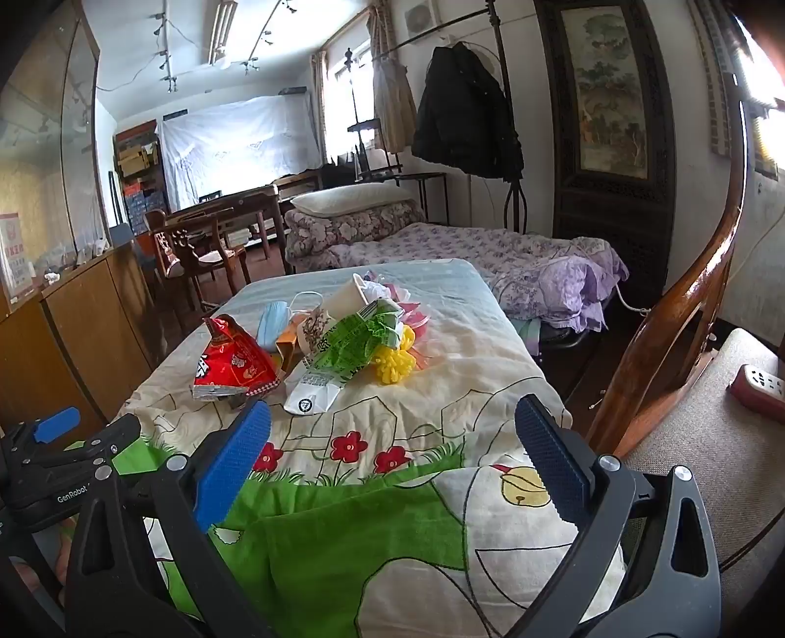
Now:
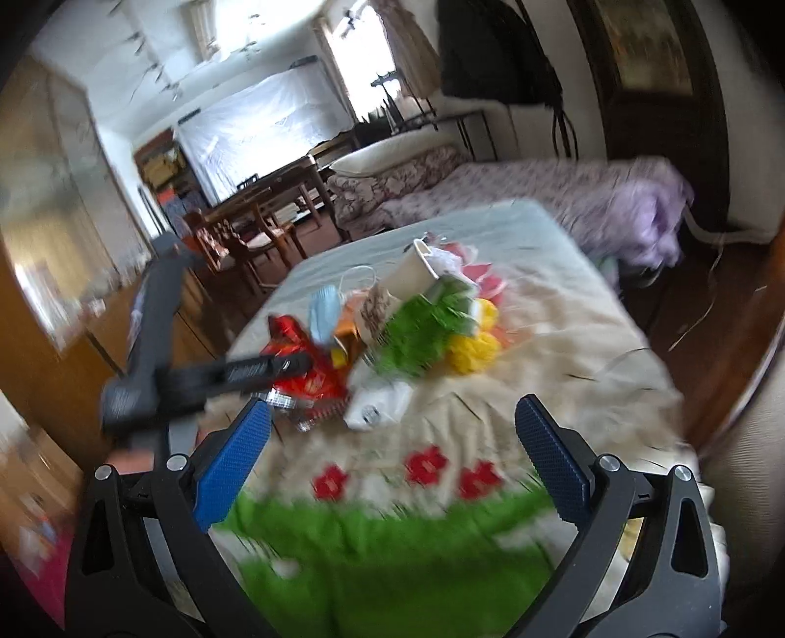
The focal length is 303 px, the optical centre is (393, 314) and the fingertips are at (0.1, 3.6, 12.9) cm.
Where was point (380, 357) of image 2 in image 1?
[318, 359]
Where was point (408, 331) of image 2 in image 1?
[344, 337]
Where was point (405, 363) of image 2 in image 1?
[339, 363]
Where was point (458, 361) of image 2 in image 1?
[382, 372]
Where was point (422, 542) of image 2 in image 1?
[342, 503]
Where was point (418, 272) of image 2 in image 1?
[354, 298]
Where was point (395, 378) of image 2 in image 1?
[329, 379]
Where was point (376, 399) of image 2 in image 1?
[311, 393]
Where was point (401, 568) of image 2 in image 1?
[324, 520]
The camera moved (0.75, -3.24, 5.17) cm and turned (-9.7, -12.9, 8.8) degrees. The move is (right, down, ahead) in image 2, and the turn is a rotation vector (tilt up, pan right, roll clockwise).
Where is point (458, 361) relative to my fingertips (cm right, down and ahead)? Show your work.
In image 1: (382, 372)
Lens distortion: small
With the camera's turn undone = (382, 372) rotated by (9.7, 12.9, -8.8) degrees = (456, 316)
Parallax in y = 316 - 361 = -45 px
Pixels from centre = 316 - 314 = 2 px
Depth = (focal length * move down - pixels from centre * move ahead) / parallax = (303 * (-3.24) - 2 * 5.17) / (-45) = (-981.72 - 10.34) / (-45) = -992.06 / (-45) = 22.0 cm
Right of the camera ≈ 4.8 cm
Down from the camera ≈ 3.6 cm
From the fingertips = (right, down, depth) - fingertips = (4.8, 3.6, 22.0) - (0.1, 3.6, 12.9) = (4.7, 0.0, 9.1) cm
If I closed now, would that point be between the fingertips? no
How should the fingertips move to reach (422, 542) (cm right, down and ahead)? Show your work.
In image 1: (342, 503)
Lens distortion: too large to triangulate
Estimated depth ≈ 12.7 cm
Right of the camera ≈ 1.5 cm
Down from the camera ≈ 12.2 cm
From the fingertips = (right, down, depth) - fingertips = (1.5, 12.2, 12.7) - (0.1, 3.6, 12.9) = (1.4, 8.6, -0.2) cm
If I closed now, would that point be between the fingertips? no
